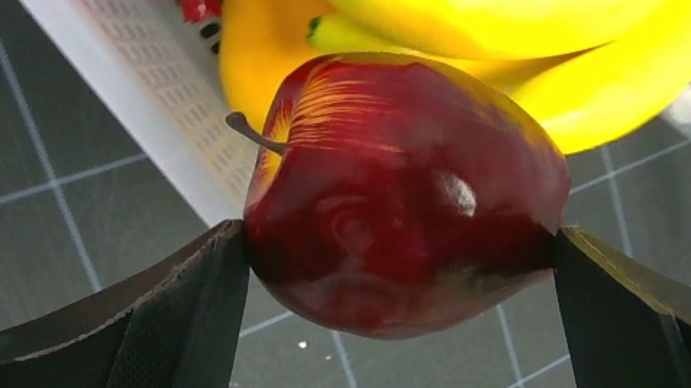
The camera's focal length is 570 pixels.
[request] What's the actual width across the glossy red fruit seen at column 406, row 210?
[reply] 2.9 inches.
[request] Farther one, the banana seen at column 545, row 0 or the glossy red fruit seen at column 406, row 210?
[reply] The banana.
